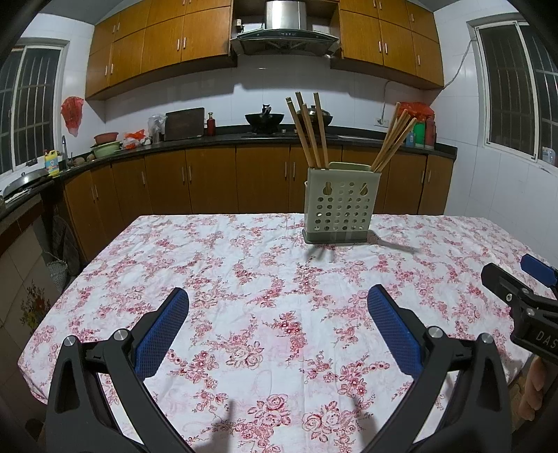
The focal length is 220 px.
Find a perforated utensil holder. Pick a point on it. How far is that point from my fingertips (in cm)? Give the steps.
Where the fingertips would meet: pixel (278, 282), depth: about 13.1 cm
Perforated utensil holder: pixel (340, 200), depth: about 37.0 cm
Ahead = object depth - fingertip depth = 37.0 - 13.1 = 23.9 cm
Right of the fingertips: about 11.0 cm
Down from the fingertips: about -8.0 cm
Straight-line distance = sqrt(ahead^2 + right^2 + down^2) = sqrt(23.9^2 + 11.0^2 + (-8.0)^2) = 27.5 cm
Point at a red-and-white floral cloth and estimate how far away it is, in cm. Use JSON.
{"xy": [278, 360], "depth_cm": 19.0}
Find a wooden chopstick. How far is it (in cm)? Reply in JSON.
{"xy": [326, 156], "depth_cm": 32.1}
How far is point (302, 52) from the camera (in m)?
1.49
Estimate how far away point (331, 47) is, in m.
1.32
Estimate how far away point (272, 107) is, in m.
1.79
